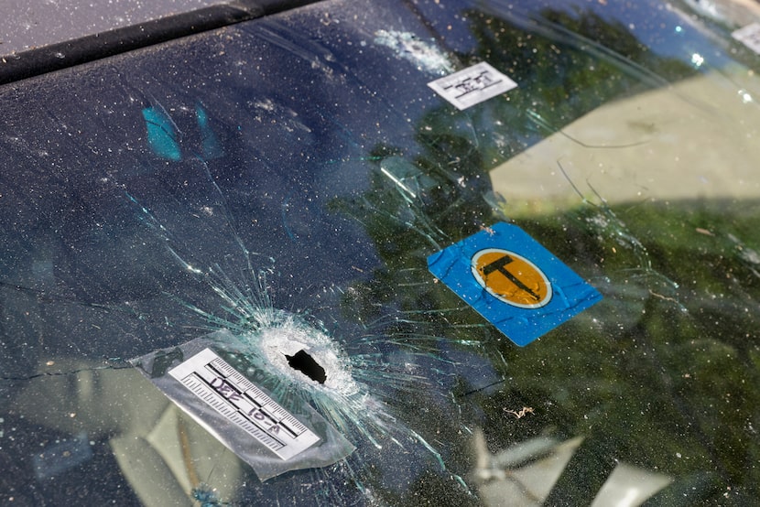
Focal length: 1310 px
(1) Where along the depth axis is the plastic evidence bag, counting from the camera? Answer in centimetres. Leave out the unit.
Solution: 46
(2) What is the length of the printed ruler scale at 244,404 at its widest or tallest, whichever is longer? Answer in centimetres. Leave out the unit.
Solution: 5
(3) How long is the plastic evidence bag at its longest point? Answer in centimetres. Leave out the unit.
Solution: 7
